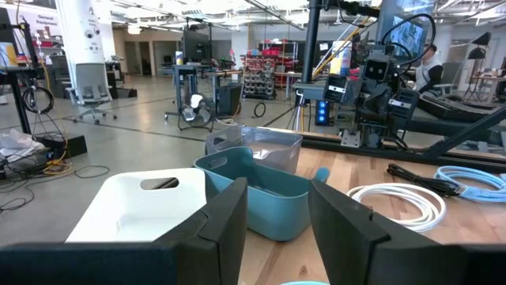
**How far ahead of your fingertips is the blue bin at (x=278, y=210), counting only the way the gripper faces?
A. 4.0 inches
B. 8.0 inches**
B.

